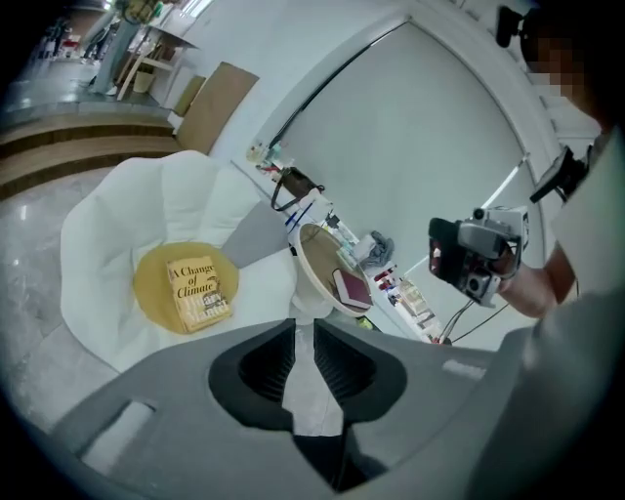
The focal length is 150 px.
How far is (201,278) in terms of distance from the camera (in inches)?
16.73

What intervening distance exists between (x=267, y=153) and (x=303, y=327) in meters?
1.374

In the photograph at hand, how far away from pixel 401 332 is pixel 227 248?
5.602ft

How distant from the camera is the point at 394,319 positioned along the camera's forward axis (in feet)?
4.065

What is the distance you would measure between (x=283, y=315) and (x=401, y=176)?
125.8cm

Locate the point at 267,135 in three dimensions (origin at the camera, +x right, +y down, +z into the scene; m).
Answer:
(-0.373, -0.939, 1.026)

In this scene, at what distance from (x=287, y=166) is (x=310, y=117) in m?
0.479

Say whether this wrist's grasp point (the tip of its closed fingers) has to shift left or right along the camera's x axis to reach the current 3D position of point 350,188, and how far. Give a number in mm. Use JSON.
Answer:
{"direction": "right", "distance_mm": 303}

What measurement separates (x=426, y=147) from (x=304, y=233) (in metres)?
1.203

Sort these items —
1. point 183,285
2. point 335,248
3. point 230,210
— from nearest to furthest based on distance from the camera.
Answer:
point 183,285
point 230,210
point 335,248

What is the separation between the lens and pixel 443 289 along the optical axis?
119.4 cm

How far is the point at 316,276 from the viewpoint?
1.853 ft

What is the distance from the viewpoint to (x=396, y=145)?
36.48 inches

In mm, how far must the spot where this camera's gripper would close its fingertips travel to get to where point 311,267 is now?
472

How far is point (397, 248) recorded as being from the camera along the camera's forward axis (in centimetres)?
118.0

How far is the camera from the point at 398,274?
4.115 feet

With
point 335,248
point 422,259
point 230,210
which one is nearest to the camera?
point 230,210

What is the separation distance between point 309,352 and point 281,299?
0.494m

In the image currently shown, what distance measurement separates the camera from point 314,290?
688 millimetres

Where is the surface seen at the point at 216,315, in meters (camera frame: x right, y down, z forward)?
(-0.300, 0.215, 0.391)

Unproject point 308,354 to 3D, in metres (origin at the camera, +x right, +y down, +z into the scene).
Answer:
(-0.023, 0.645, 0.779)

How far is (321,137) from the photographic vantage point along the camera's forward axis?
105.2cm

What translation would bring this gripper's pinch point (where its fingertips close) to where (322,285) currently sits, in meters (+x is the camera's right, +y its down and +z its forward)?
(0.034, 0.093, 0.447)

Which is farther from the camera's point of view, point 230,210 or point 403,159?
point 403,159

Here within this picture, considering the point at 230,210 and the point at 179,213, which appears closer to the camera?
the point at 179,213

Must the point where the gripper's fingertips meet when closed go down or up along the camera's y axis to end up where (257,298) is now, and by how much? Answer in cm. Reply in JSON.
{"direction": "down", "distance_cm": 13.9}

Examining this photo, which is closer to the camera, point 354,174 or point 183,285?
point 183,285
